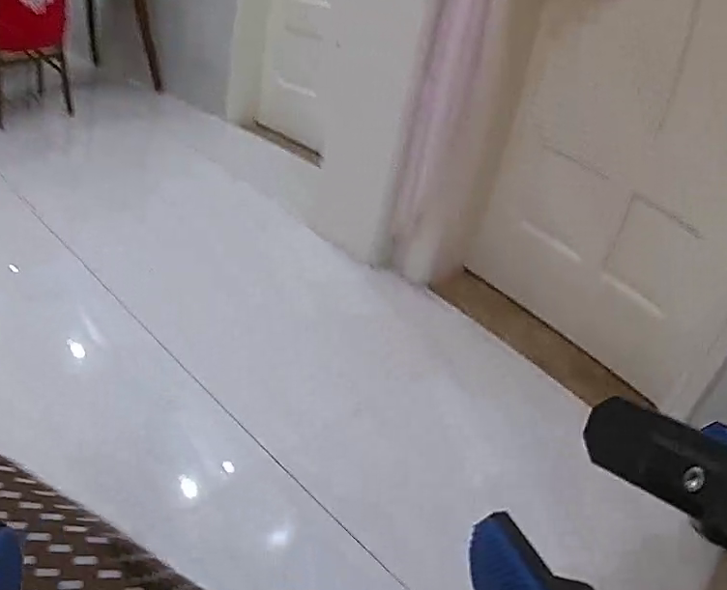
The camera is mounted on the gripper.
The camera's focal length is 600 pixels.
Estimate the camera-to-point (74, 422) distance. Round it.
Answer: It's 1.2 m away.
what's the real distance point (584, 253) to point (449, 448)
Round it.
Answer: Best guess: 0.8 m.
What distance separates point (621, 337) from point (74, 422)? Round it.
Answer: They're about 1.6 m apart.
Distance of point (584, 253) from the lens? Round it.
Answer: Its depth is about 1.8 m.
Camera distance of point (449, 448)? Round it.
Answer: That's 1.4 m.
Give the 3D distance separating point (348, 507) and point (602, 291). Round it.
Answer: I get 1.1 m.
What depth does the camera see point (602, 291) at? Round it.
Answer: That's 1.8 m.
